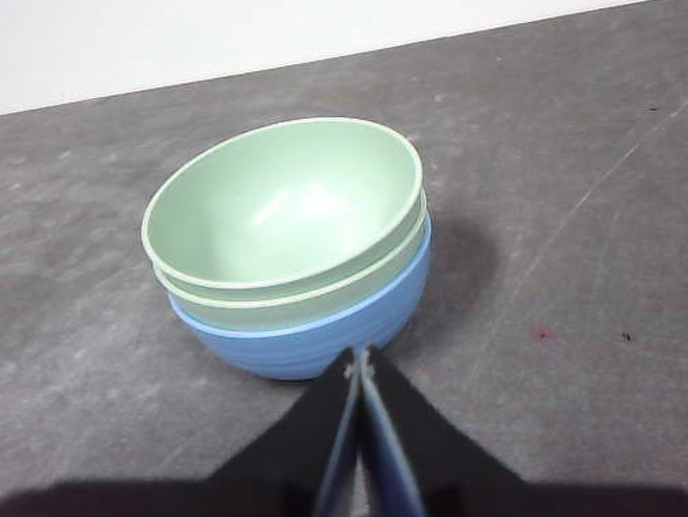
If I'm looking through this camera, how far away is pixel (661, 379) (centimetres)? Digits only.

25.8

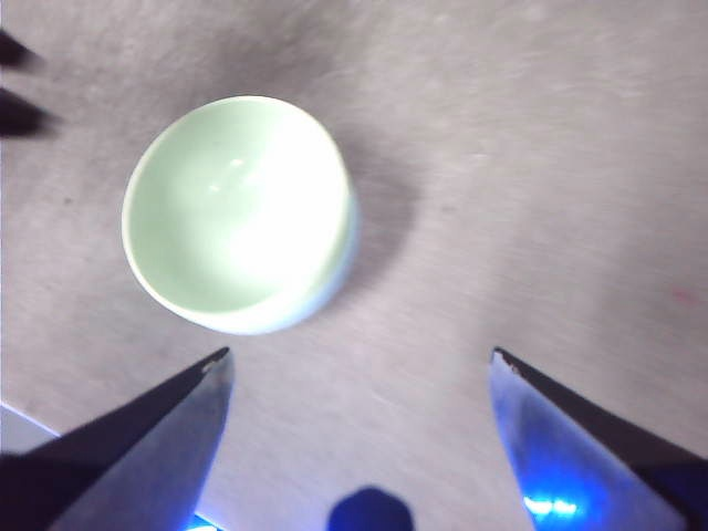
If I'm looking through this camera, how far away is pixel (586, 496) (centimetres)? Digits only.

7.7

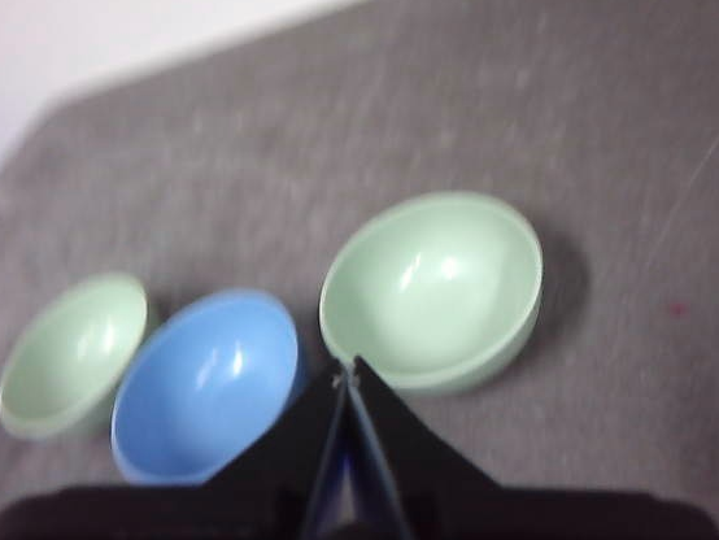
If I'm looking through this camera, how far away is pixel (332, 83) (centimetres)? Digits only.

63.6

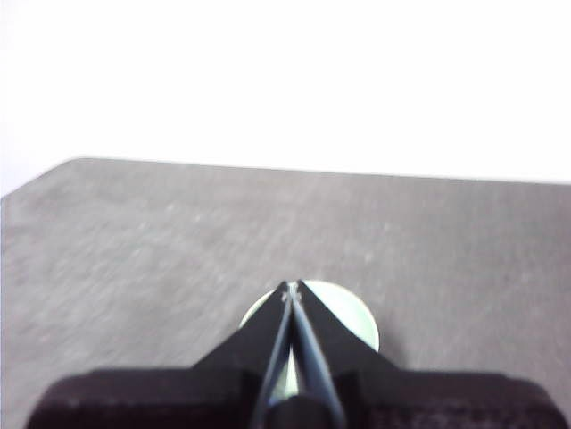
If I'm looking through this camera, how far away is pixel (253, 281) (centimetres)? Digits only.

58.6

